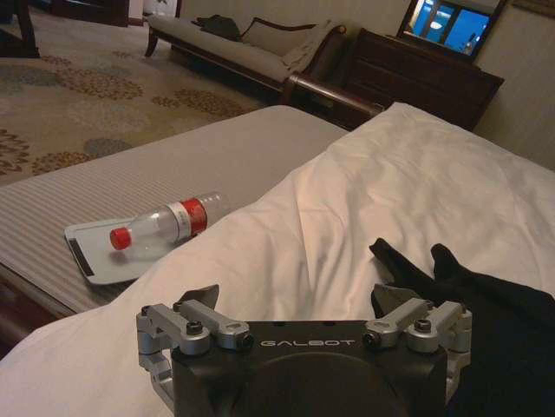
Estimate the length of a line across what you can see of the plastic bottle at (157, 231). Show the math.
True size ≈ 20.6 cm
Edge pixels: (117, 249), (227, 202)
Apparent size = √((227 − 117)² + (249 − 202)²) = 120 px
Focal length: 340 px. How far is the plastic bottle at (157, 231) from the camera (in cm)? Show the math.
Depth = focal length × true size ÷ apparent size = 340 × 20.6 ÷ 120 = 58.4 cm
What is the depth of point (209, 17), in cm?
328.3
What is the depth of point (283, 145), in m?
1.140
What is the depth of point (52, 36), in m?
2.779
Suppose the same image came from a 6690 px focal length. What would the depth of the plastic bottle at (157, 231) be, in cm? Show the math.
Depth = focal length × true size ÷ apparent size = 6690 × 20.6 ÷ 120 = 1148.5 cm
